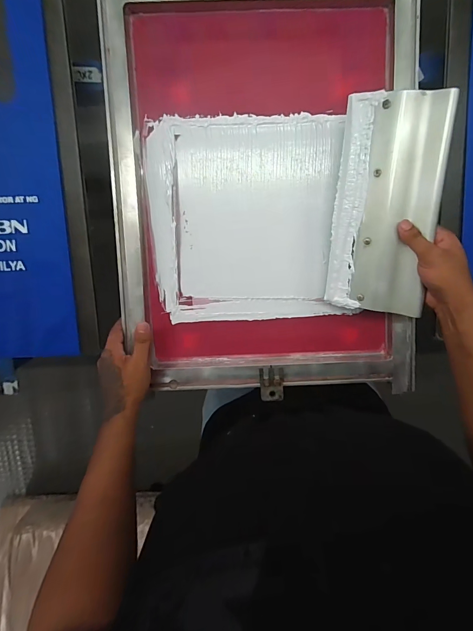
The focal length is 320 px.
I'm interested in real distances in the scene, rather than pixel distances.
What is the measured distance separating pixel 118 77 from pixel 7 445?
6.197ft

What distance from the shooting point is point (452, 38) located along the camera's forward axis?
0.420 metres

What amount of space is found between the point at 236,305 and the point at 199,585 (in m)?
0.369

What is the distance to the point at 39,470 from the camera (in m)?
1.798

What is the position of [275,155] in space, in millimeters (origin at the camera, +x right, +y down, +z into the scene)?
(65, -262, 488)

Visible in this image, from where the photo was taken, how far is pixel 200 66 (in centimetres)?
46.1

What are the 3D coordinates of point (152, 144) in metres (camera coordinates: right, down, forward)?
(-0.134, -0.279, 0.502)

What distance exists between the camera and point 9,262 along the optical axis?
59.8 cm

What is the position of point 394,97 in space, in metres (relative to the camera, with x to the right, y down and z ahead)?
(0.211, -0.290, 0.374)

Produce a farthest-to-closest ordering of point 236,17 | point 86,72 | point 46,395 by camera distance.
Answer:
point 46,395 > point 86,72 > point 236,17

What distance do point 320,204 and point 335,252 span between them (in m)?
0.092

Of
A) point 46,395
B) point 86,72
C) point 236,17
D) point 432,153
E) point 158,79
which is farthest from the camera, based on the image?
point 46,395

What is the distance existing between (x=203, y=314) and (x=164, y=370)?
11.4cm

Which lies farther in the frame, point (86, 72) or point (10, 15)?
point (86, 72)

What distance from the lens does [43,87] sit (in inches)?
19.41

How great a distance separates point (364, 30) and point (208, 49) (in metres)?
0.243

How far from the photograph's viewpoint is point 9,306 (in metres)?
0.627

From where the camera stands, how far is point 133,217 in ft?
1.679

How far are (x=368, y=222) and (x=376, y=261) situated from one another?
2.26 inches

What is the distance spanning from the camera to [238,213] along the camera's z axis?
0.523 m

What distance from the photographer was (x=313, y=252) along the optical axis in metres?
0.525

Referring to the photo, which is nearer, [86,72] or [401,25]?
[401,25]
